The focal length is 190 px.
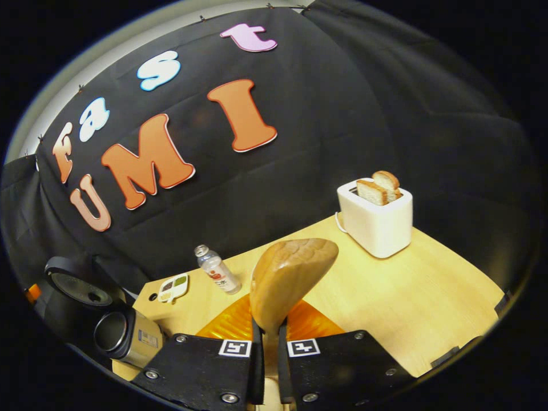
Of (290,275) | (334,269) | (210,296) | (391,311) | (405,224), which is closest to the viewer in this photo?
(290,275)

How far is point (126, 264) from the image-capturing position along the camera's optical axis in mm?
702

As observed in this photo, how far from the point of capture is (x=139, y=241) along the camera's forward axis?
650 millimetres

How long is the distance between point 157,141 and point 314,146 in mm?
561

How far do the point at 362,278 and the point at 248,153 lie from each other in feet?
1.769

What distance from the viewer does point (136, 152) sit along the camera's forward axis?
515mm

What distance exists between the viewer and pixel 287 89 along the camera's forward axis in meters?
0.529

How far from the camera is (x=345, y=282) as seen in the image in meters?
0.372

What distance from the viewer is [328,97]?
0.551 m

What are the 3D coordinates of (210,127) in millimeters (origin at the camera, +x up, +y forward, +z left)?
(299, 540, 211)

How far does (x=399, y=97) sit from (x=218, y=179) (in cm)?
77.5

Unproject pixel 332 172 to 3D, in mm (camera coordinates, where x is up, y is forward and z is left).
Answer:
(138, 648, -218)

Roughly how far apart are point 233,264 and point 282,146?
0.509 meters

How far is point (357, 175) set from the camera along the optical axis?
2.173 feet

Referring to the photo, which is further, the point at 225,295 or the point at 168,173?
the point at 168,173

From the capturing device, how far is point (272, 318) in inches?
3.28

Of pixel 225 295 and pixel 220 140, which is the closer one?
pixel 225 295

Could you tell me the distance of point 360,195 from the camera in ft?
1.396

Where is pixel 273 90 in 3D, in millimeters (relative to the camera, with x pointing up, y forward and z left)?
(457, 524, -2)

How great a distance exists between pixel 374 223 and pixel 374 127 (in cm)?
51.0

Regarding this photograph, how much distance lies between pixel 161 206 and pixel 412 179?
3.311ft

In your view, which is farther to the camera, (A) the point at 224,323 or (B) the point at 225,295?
(B) the point at 225,295

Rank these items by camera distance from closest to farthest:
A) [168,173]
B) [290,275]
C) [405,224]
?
[290,275] → [405,224] → [168,173]
